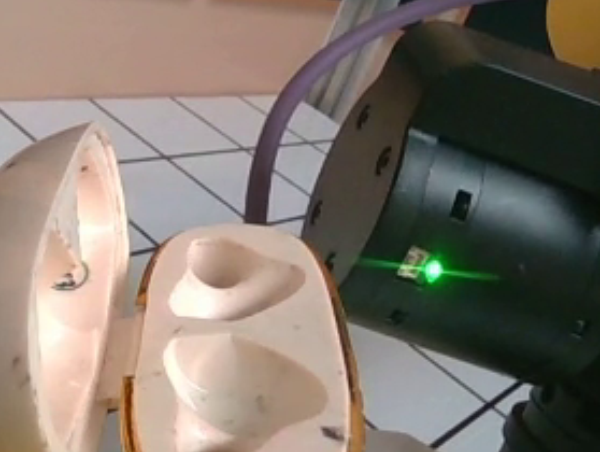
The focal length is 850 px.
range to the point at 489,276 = 0.178 m
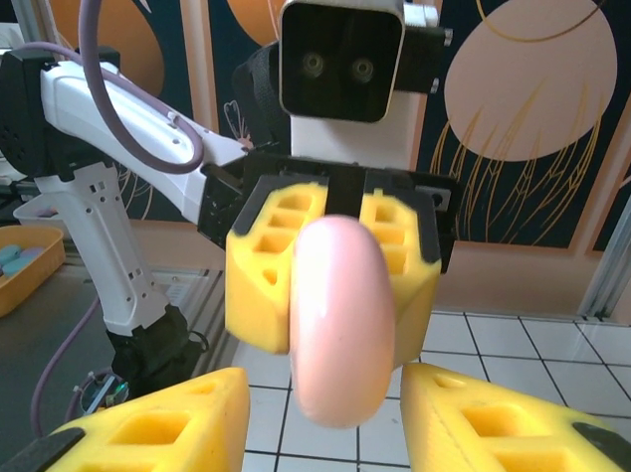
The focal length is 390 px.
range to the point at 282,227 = 0.130 m
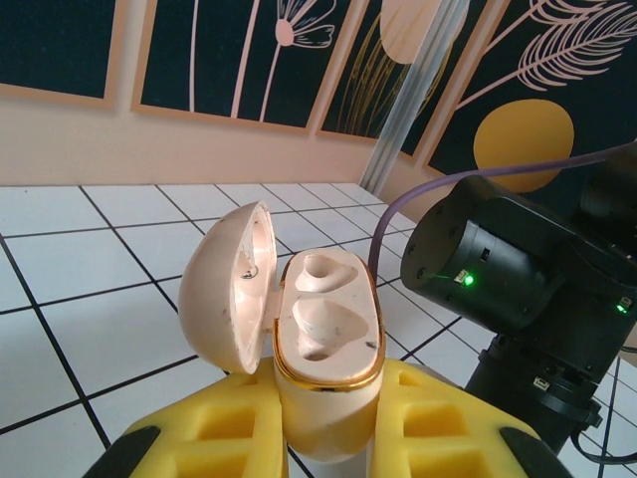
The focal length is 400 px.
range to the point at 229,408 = 0.070 m
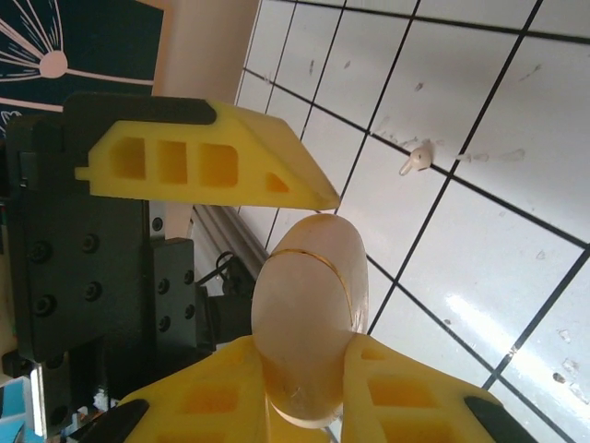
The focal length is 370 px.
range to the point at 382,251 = 0.326 m
